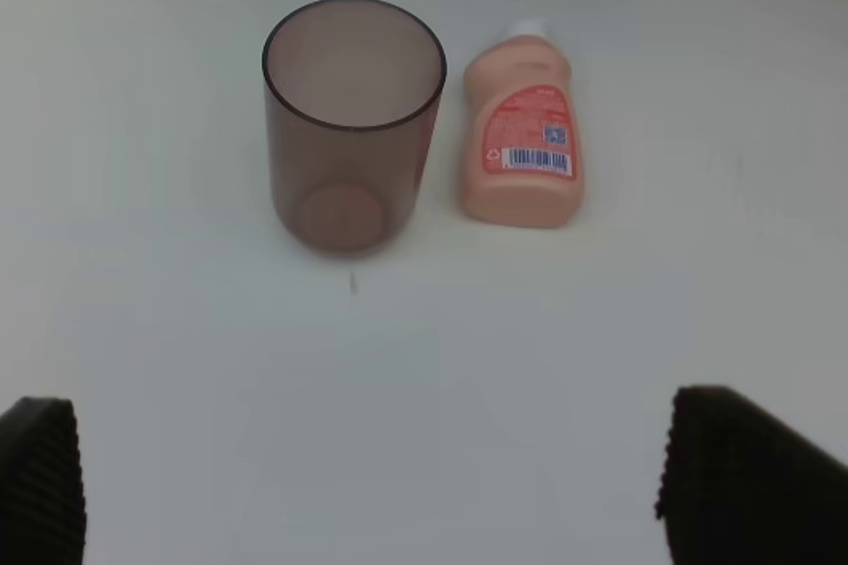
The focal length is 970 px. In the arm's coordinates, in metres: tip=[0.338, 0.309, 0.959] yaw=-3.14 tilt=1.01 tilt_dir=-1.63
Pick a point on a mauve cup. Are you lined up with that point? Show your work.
Mauve cup: at (353, 66)
Going straight down, the gripper lands: below the picture
Gap right in the picture ~ 0.016 m
Gap up in the picture ~ 0.207 m
Picture right, in the arm's axes = (cos(yaw), sin(yaw)) = (cos(-3.14), sin(-3.14)) = (-1.000, -0.002)
Picture up, in the arm's axes = (-sin(yaw), cos(yaw)) = (0.002, -1.000)
Move = gap right * picture right + gap up * picture up = 0.016 * (-1.000, -0.002) + 0.207 * (0.002, -1.000) = (-0.016, -0.207) m
New position = tip + move = (0.338, 0.309) + (-0.016, -0.207) = (0.322, 0.102) m
Distance to move = sqrt((-0.016)**2 + (-0.207)**2) = 0.208 m
Lined up (within 0.02 m)? 0.208 >= 0.02, so no
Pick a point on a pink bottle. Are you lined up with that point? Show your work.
Pink bottle: at (523, 174)
Going straight down, the gripper lands: below the picture
Gap right in the picture ~ 0.094 m
Gap up in the picture ~ 0.194 m
Picture right, in the arm's axes = (cos(yaw), sin(yaw)) = (cos(-3.14), sin(-3.14)) = (-1.000, -0.002)
Picture up, in the arm's axes = (-sin(yaw), cos(yaw)) = (0.002, -1.000)
Move = gap right * picture right + gap up * picture up = 0.094 * (-1.000, -0.002) + 0.194 * (0.002, -1.000) = (-0.094, -0.194) m
New position = tip + move = (0.338, 0.309) + (-0.094, -0.194) = (0.244, 0.115) m
Distance to move = sqrt((-0.094)**2 + (-0.194)**2) = 0.216 m
Lined up (within 0.02 m)? 0.216 >= 0.02, so no
